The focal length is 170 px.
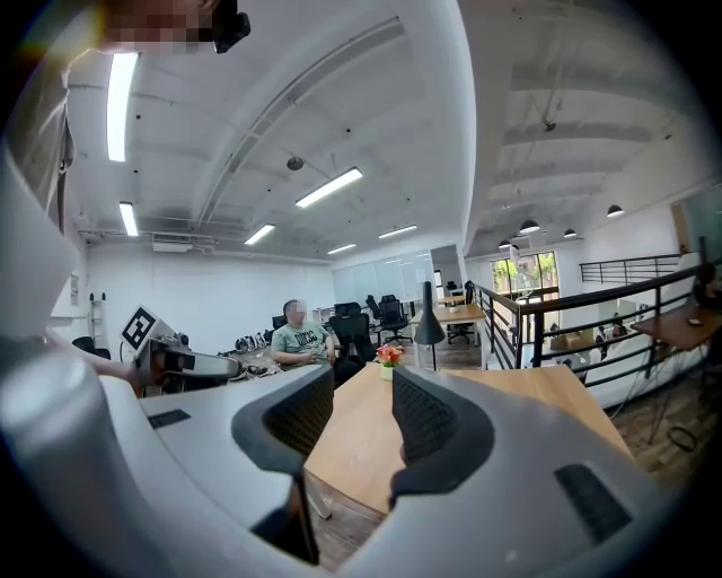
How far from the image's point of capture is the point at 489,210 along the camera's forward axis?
4.23 metres

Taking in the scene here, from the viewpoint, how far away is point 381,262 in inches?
241.84

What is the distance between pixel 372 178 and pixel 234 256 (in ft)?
14.95

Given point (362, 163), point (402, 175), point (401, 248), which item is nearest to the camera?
point (362, 163)

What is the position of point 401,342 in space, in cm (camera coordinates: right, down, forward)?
(82.4, 125.4, 349.5)

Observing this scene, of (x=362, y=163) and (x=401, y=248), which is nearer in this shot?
(x=362, y=163)

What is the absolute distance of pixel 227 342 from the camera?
3.79 meters

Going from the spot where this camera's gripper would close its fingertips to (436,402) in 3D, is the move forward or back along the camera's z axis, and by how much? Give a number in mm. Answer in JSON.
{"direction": "back", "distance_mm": 41}

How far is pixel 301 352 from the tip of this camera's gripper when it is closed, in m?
1.46

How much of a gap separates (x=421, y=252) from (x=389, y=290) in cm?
173.5

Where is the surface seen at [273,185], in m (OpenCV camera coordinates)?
(-1.849, -2.049, 2.990)

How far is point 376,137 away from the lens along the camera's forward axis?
2206 millimetres

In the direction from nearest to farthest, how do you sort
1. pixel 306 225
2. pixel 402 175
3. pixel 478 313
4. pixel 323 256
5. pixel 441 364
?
pixel 478 313 < pixel 441 364 < pixel 402 175 < pixel 306 225 < pixel 323 256

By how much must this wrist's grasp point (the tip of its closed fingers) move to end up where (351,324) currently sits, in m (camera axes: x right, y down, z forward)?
(-0.130, 0.430, 1.895)

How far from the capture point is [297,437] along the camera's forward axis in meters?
0.06

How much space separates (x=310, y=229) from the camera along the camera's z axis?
5662 mm

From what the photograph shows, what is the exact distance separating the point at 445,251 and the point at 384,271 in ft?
7.37

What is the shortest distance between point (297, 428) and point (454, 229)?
19.972 feet

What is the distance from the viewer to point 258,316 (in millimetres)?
4807

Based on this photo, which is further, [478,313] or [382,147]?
[382,147]

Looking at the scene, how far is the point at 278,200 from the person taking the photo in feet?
11.64

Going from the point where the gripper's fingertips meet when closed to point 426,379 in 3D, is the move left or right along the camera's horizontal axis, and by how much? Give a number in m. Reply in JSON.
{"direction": "right", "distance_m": 0.042}

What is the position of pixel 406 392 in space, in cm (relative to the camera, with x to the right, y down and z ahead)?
(2.6, 6.4, 8.9)

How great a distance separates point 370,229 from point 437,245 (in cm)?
238.1

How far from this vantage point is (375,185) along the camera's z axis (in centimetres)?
361.9

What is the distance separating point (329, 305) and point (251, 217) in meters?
4.25
